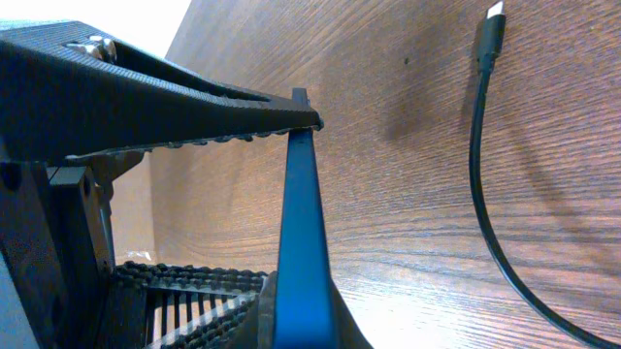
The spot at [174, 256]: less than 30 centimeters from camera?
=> no
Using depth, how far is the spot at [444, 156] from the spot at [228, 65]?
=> Around 324 millimeters.
